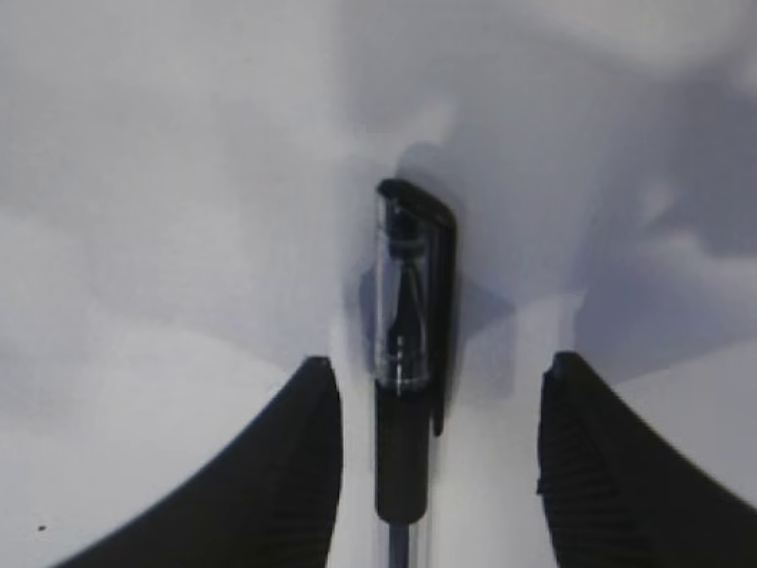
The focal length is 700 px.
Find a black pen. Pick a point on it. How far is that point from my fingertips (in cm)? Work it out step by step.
Where the fingertips would meet: at (436, 374), depth ≈ 12.1 cm
Black pen: at (417, 226), depth ≈ 11.3 cm
Ahead = object depth - fingertip depth = 11.3 - 12.1 = -0.8 cm
Right of the fingertips ≈ -0.3 cm
Down from the fingertips ≈ -2.6 cm
Straight-line distance = sqrt(ahead^2 + right^2 + down^2) = sqrt((-0.8)^2 + (-0.3)^2 + (-2.6)^2) = 2.7 cm
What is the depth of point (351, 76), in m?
0.111
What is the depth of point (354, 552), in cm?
15.2
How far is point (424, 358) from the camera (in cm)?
12.3
